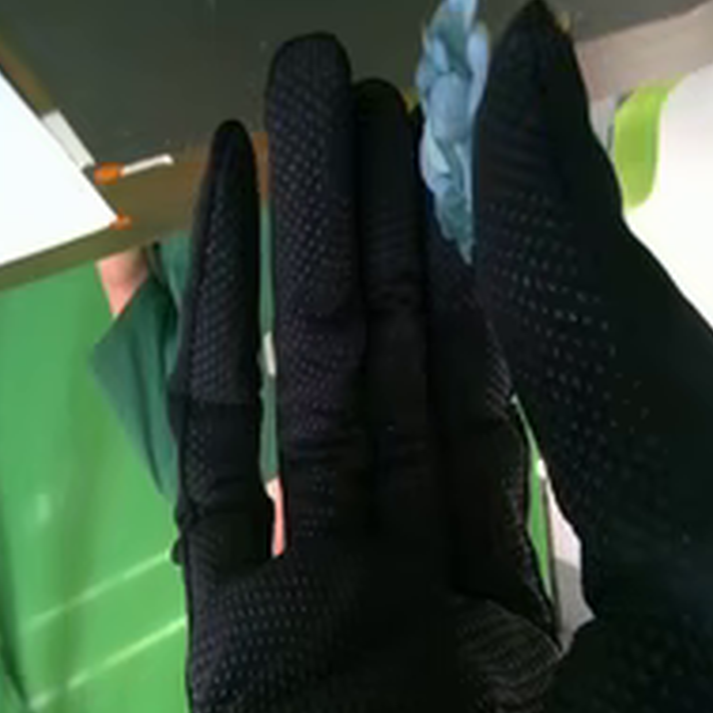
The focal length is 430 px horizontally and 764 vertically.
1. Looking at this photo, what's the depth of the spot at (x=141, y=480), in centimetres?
117.6 cm.
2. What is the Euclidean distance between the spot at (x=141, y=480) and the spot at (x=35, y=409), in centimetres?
Estimated: 26.5 cm.
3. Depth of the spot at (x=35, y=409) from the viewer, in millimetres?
The camera is 1096 mm from the spot at (x=35, y=409).
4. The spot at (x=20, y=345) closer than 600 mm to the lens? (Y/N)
N.
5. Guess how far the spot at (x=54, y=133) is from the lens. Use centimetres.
The depth is 17.3 cm.
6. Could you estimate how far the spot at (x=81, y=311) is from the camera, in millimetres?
Looks like 1137 mm.
